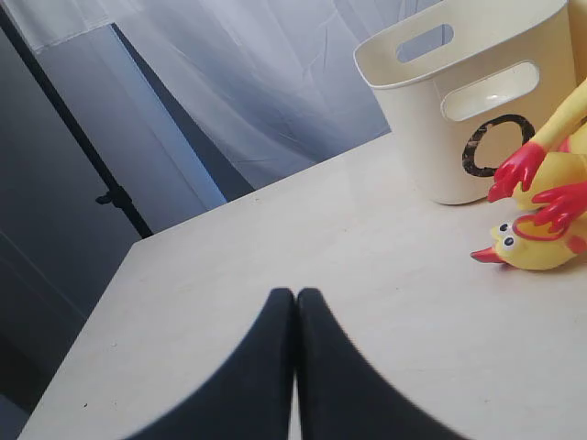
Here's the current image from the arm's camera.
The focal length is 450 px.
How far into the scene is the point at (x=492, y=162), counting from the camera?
Maybe 0.417m.
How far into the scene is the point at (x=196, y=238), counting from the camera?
Maybe 0.677m.
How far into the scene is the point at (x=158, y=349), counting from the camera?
Maybe 0.487m.
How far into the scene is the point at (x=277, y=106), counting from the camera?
Maybe 0.875m.
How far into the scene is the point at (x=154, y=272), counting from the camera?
Maybe 0.646m.
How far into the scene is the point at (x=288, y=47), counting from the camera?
Maybe 0.785m.
